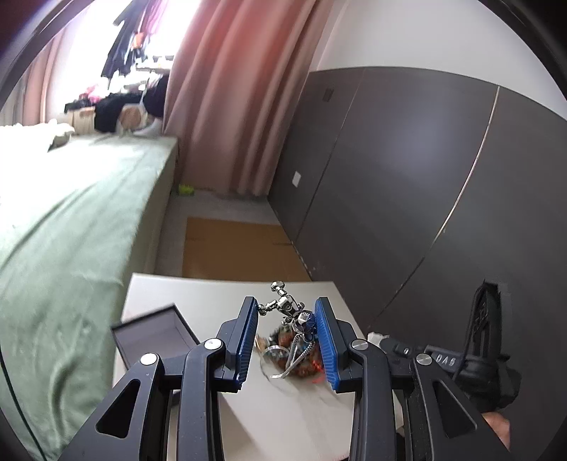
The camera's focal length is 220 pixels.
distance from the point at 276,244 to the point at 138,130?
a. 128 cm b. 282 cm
a
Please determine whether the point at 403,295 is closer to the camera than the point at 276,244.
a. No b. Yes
b
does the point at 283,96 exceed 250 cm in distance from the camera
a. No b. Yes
a
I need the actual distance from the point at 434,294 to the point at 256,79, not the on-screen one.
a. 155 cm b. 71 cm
a
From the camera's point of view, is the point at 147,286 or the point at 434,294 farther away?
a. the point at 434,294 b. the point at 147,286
a
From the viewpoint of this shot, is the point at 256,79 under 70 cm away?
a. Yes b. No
b
